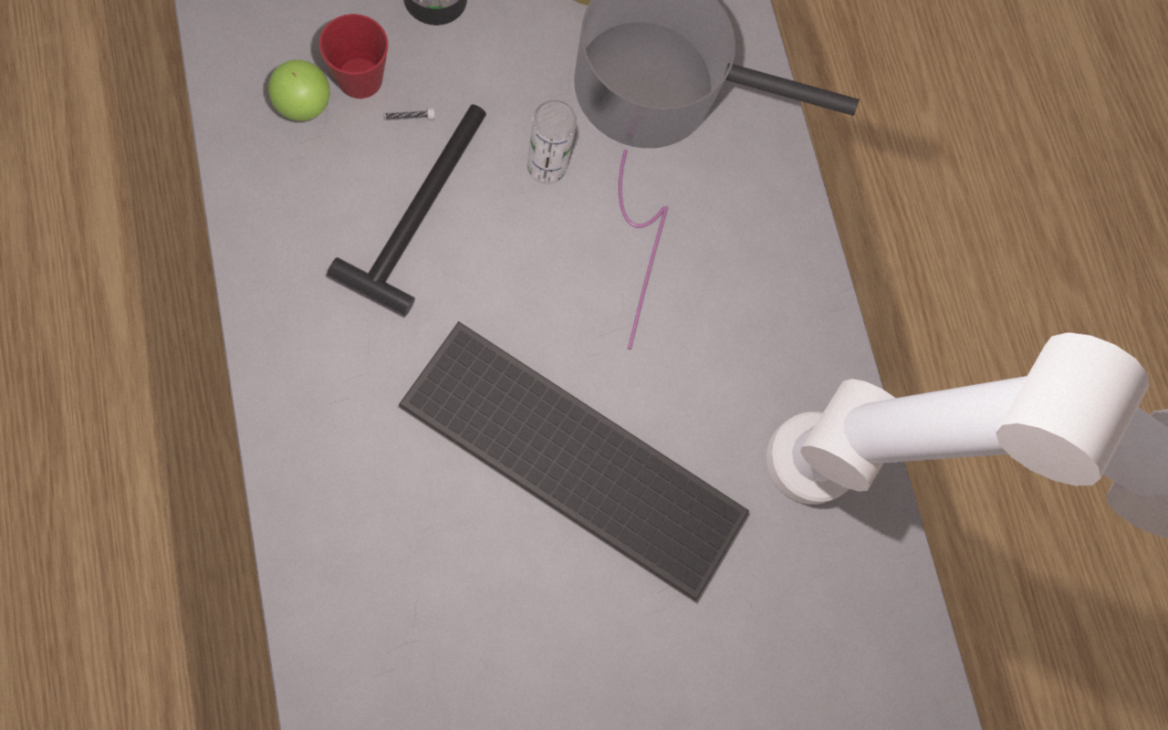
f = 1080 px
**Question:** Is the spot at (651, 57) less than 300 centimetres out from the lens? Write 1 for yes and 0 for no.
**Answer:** 1

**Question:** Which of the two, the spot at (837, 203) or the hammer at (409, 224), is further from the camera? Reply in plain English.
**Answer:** Probably the spot at (837, 203).

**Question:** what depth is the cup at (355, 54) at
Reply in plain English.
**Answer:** Somewhere near 143 centimetres.

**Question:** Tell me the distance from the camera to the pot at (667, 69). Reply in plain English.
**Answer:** Close to 149 centimetres.

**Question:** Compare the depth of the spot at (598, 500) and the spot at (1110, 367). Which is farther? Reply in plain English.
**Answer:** The spot at (598, 500) is deeper.

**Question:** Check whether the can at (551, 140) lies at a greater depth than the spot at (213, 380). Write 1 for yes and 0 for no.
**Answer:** 0

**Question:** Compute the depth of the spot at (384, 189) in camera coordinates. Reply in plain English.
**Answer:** The depth is 140 centimetres.

